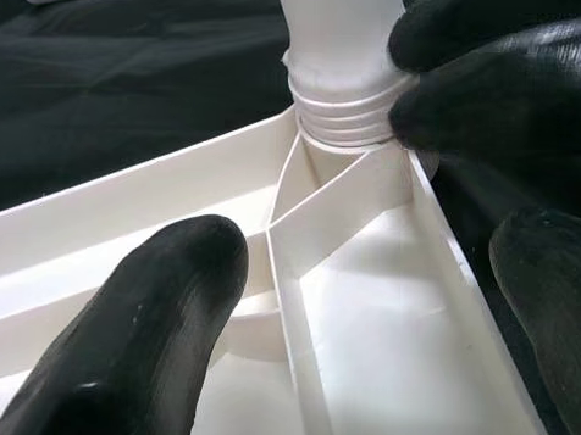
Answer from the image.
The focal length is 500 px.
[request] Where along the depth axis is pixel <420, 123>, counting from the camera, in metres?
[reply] 0.119
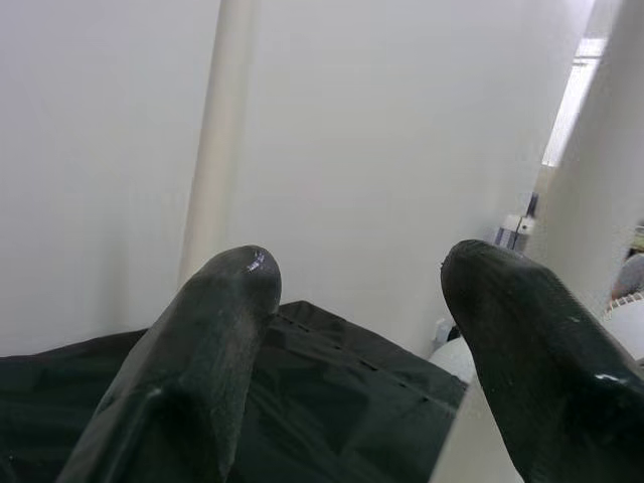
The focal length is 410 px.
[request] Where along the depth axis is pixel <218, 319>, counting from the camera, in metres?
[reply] 0.065
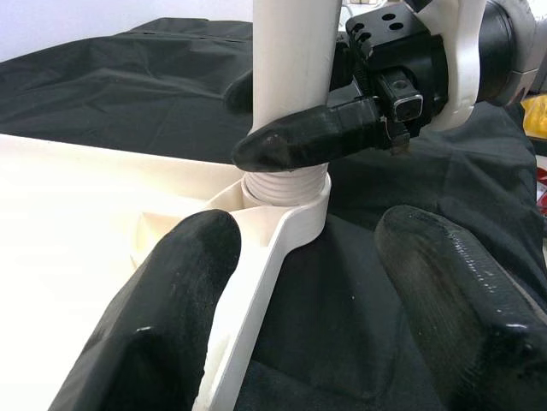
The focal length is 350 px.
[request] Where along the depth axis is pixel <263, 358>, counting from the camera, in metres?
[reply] 0.165
